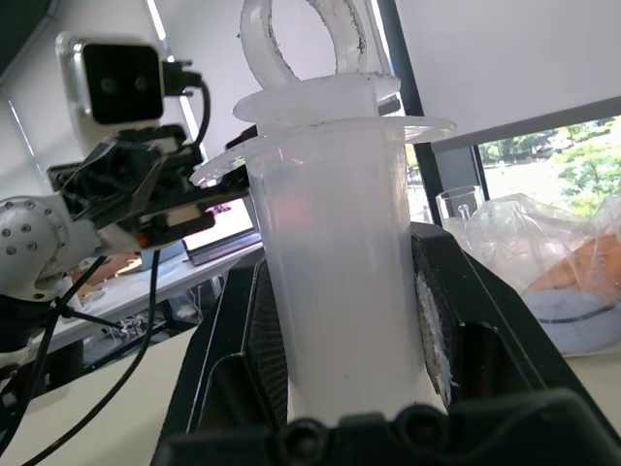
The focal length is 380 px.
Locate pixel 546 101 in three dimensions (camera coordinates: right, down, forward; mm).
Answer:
(440, -239, 695)

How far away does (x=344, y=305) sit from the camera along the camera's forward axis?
78mm

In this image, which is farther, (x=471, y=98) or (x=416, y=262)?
(x=471, y=98)

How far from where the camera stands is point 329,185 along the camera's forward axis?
0.07 metres

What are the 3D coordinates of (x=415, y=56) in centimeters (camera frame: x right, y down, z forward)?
(26.2, -41.6, 90.7)

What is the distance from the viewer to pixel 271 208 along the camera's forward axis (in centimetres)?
7.8

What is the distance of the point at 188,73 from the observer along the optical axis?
22.7cm

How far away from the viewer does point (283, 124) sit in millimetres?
77

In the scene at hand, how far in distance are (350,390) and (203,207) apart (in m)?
0.14

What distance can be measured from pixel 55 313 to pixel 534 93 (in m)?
0.80

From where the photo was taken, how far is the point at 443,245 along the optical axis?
77 mm

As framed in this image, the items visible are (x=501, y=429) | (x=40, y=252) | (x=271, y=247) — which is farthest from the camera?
(x=40, y=252)

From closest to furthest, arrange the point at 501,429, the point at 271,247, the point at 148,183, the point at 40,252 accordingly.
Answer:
the point at 501,429
the point at 271,247
the point at 148,183
the point at 40,252

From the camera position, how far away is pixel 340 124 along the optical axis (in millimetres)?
70

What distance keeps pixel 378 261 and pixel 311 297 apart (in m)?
0.01

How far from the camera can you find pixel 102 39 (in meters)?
0.18

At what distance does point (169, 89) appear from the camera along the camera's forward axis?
214mm

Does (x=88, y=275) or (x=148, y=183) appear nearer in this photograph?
(x=148, y=183)

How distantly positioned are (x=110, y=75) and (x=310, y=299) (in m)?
0.17

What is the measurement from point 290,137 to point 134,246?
0.607ft

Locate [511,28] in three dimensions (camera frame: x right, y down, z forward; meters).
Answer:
(0.387, -0.382, 0.714)

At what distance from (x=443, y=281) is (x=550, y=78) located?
2.553 ft

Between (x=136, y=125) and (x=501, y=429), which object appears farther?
(x=136, y=125)
